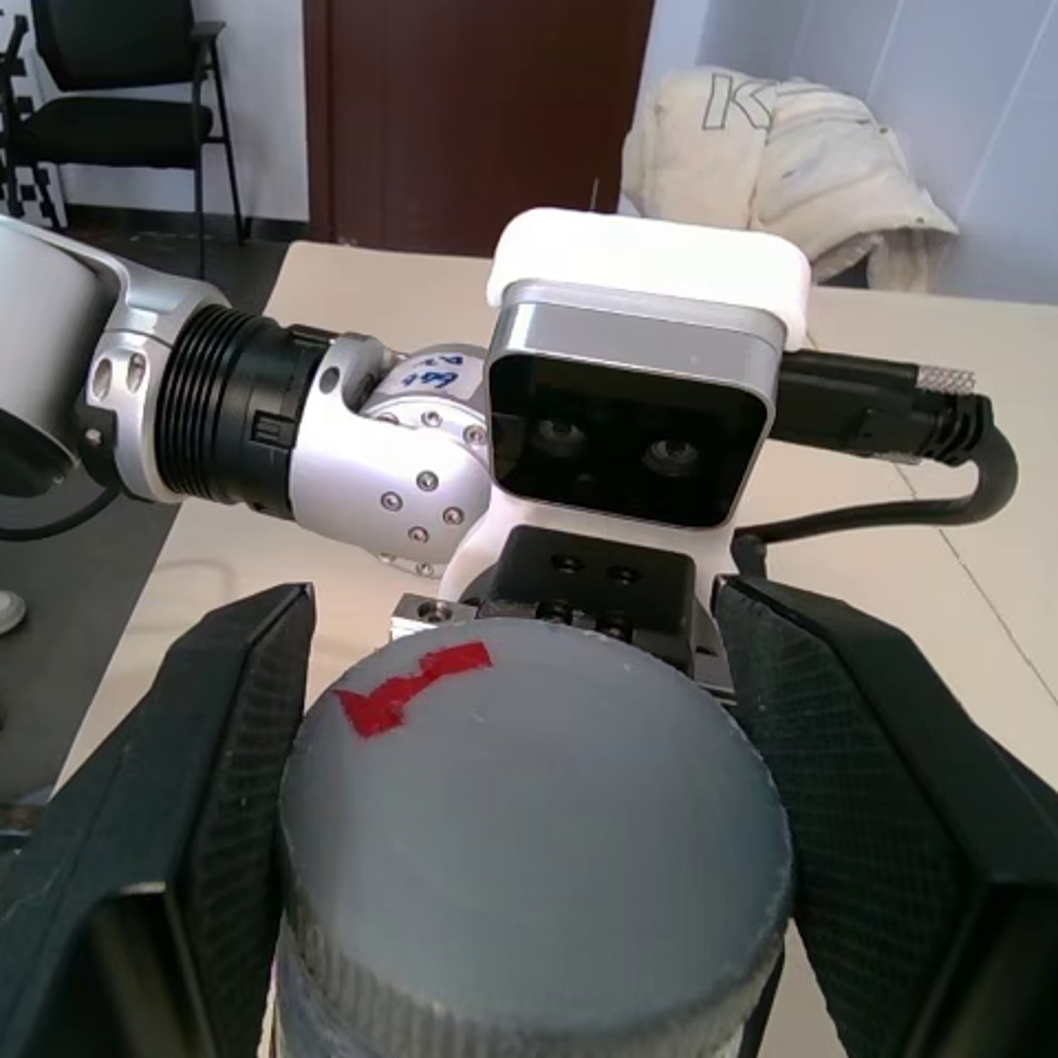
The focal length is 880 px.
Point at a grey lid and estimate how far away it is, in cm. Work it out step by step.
Position in the image: (545, 865)
Endpoints: (285, 840), (788, 836)
Size in pixels = √((788 − 285)² + (840 − 836)²) = 503 px
Physical size ≈ 4.4 cm
Distance from the camera = focal length × physical size ÷ size in pixels = 880 × 4.4 ÷ 503 = 7.7 cm
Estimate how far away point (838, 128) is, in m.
1.027
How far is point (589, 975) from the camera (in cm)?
6.5
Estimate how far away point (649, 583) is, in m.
0.152
